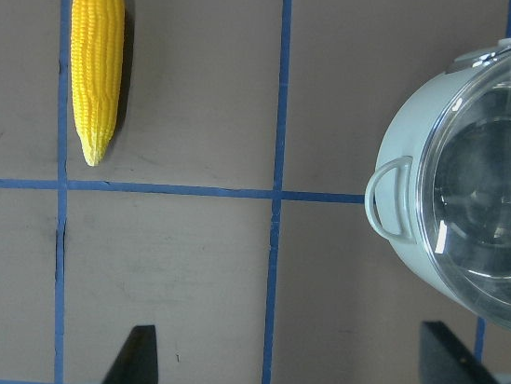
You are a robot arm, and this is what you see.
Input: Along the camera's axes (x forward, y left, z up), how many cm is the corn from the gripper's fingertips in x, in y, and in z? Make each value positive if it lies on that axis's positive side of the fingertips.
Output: (26.7, 16.5, 22.8)
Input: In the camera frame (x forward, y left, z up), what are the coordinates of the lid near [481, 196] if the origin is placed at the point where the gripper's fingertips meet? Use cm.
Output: (27.1, -21.8, 3.9)
